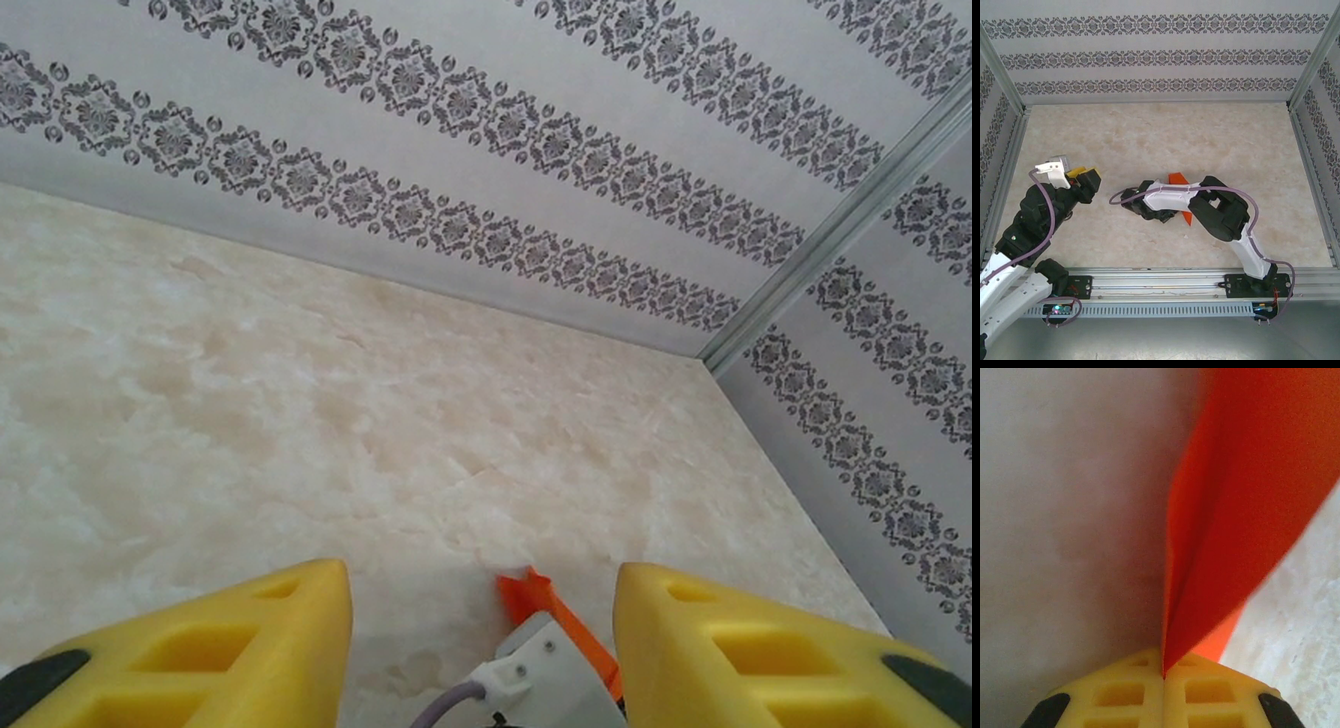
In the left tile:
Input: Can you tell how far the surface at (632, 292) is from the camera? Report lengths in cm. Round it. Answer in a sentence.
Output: From the lens, the surface at (632, 292) is about 87 centimeters away.
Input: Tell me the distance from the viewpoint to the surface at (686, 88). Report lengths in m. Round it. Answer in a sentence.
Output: Looking through the camera, the surface at (686, 88) is about 0.67 meters away.
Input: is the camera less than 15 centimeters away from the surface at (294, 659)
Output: Yep
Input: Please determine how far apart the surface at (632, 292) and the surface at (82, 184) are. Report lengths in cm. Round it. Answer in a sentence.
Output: A straight line from the surface at (632, 292) to the surface at (82, 184) would be 66 centimeters long.
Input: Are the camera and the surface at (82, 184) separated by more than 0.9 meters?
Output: Nope
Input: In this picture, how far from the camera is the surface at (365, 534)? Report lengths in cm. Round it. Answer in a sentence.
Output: From where the picture was taken, the surface at (365, 534) is about 44 centimeters away.
